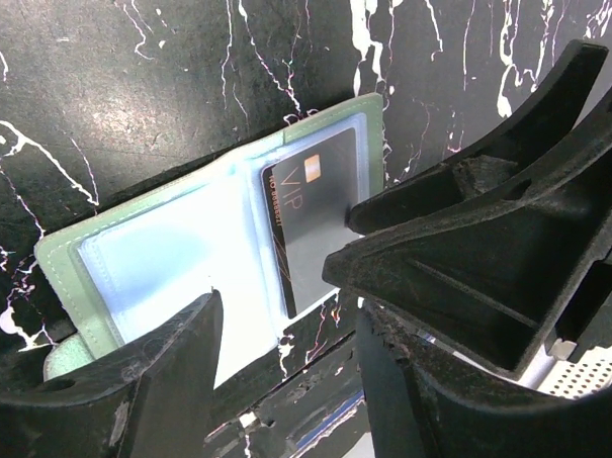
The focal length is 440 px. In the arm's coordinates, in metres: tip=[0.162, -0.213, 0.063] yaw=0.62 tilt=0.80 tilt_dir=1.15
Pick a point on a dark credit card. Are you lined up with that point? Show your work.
Dark credit card: at (311, 181)
Spot straight below the gripper: (216, 252)
Error right in the image ~ 0.050 m
Error up in the image ~ 0.020 m
Image right, in the arm's axes = (cos(yaw), sin(yaw)) = (cos(0.62), sin(0.62)) = (0.814, 0.581)
Image up, in the arm's axes = (-sin(yaw), cos(yaw)) = (-0.581, 0.814)
Move = error right * image right + error up * image up = 0.050 * (0.814, 0.581) + 0.020 * (-0.581, 0.814) = (0.029, 0.045) m
Goal = tip + move = (0.162, -0.213) + (0.029, 0.045) = (0.191, -0.168) m
Distance to move = sqrt(0.029**2 + 0.045**2) = 0.054 m
Lined up (within 0.02 m)? 0.054 >= 0.02, so no
